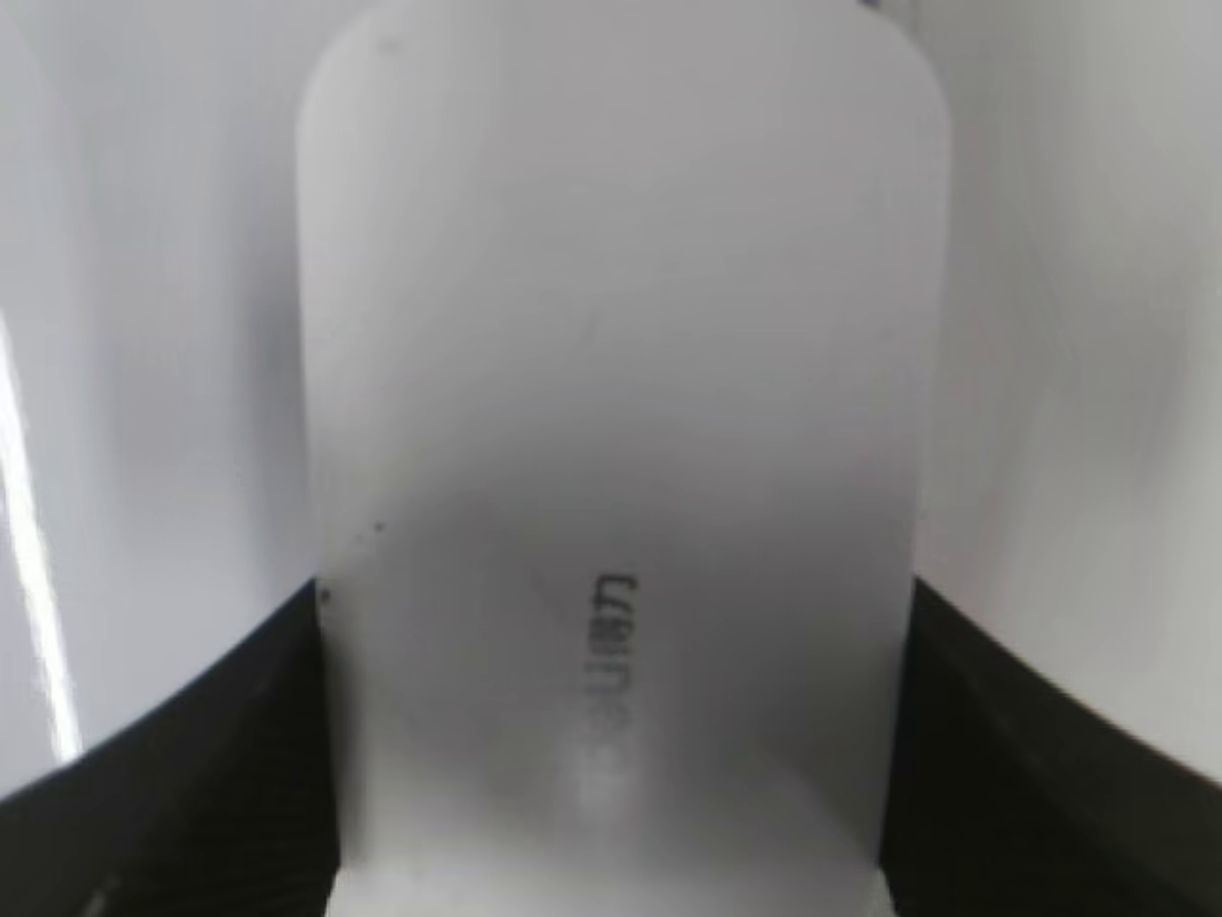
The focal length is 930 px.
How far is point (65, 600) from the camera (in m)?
0.140
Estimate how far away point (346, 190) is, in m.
0.086
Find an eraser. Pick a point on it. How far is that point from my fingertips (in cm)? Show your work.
Where the fingertips would meet: at (606, 620), depth ≈ 12.1 cm
Eraser: at (623, 440), depth ≈ 8.9 cm
Forward = object depth - fingertip depth = 8.9 - 12.1 = -3.2 cm
Right of the fingertips ≈ 0.2 cm
Down from the fingertips ≈ -2.4 cm
Distance = sqrt(forward^2 + right^2 + down^2) = sqrt((-3.2)^2 + 0.2^2 + (-2.4)^2) = 4.0 cm
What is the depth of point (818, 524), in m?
0.093
